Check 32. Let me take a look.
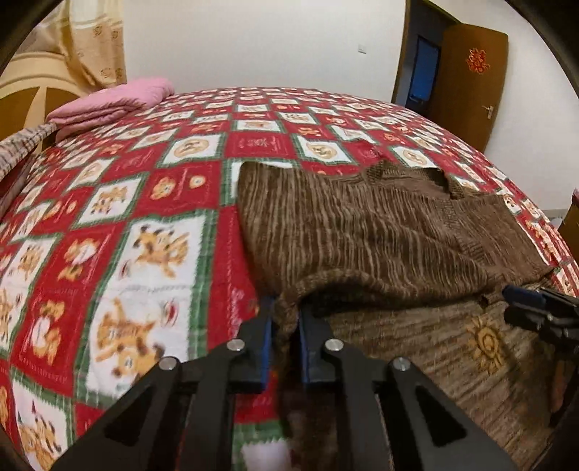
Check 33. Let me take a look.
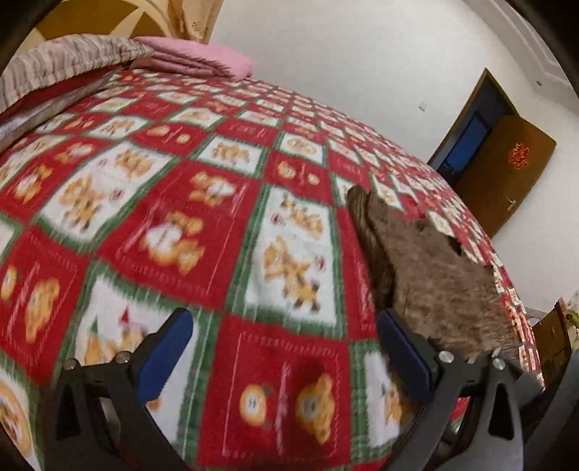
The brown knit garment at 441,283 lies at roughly 9.5 inches from the camera.
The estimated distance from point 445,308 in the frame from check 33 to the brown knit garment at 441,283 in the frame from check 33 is 1.9 inches.
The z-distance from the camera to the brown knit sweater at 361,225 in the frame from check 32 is 6.0 inches.
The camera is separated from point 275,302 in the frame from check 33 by 5.6 inches.
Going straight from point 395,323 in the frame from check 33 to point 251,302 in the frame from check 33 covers 3.4 inches.
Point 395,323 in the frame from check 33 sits 3.4 inches from the camera.
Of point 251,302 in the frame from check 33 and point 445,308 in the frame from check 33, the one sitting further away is point 445,308 in the frame from check 33.
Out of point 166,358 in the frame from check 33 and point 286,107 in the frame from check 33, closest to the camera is point 166,358 in the frame from check 33.
